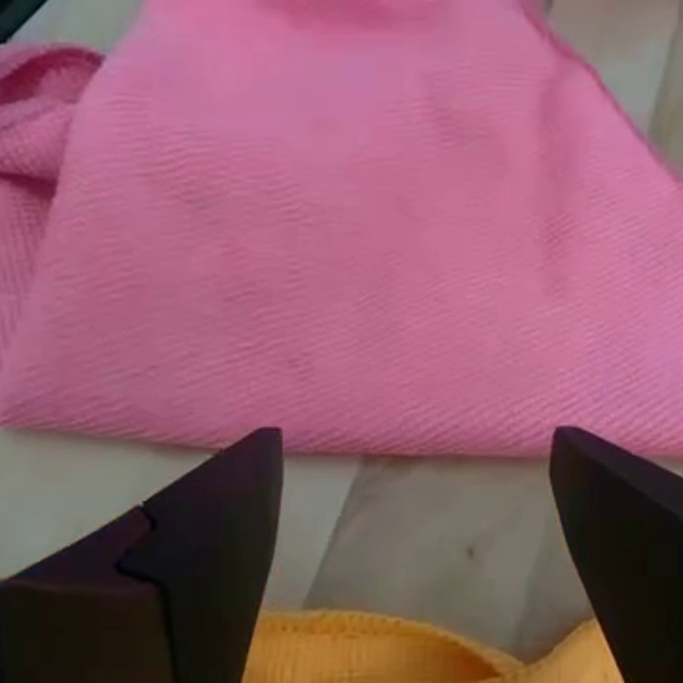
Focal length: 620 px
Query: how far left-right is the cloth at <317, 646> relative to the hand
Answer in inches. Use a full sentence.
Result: The off-center distance of the cloth at <317, 646> from the gripper centerline is 0.8 inches left.
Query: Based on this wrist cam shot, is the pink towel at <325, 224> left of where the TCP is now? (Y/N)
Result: Y
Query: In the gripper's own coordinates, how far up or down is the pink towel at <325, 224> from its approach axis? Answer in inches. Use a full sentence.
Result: The up/down move of the end effector in its own frame that lines it up with the pink towel at <325, 224> is 1.1 inches up.
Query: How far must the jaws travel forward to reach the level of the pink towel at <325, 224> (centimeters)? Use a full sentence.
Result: The axial distance from the jaws to the pink towel at <325, 224> is 6.2 centimeters.
